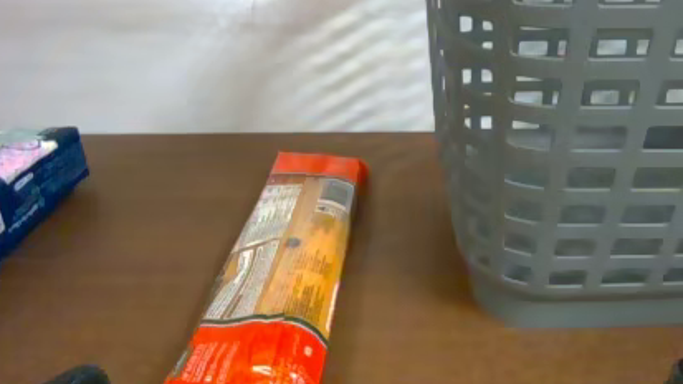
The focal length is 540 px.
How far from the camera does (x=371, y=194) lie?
1.636 feet

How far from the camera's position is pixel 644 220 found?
272 millimetres

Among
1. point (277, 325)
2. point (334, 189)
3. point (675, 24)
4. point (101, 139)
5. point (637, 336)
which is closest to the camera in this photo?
point (675, 24)

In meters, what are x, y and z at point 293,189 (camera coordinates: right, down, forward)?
(-0.037, -0.002, 0.439)

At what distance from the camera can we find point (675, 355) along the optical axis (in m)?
0.304

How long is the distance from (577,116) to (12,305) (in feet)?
1.258

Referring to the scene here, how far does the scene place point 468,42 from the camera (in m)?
0.240

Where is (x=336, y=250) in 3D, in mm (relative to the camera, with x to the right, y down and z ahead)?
(-3, 41, 372)

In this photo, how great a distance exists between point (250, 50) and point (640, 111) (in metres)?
0.452

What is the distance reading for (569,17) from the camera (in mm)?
207

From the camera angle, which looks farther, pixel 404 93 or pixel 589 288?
pixel 404 93

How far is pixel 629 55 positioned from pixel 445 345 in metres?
0.198

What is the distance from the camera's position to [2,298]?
39.8 centimetres

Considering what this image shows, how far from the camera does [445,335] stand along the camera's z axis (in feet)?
1.102

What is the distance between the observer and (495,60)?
0.759 feet

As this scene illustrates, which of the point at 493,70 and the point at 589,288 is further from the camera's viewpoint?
the point at 589,288

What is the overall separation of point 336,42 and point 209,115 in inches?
6.80

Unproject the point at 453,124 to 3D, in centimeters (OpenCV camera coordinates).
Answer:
(6.0, -3.6, 28.4)

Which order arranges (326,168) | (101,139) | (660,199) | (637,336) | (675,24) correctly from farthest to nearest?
(101,139) > (326,168) > (637,336) > (660,199) > (675,24)

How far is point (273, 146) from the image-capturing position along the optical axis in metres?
0.603

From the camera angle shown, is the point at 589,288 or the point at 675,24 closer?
the point at 675,24

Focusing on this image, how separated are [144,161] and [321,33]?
0.752 feet

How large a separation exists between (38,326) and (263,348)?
0.177m
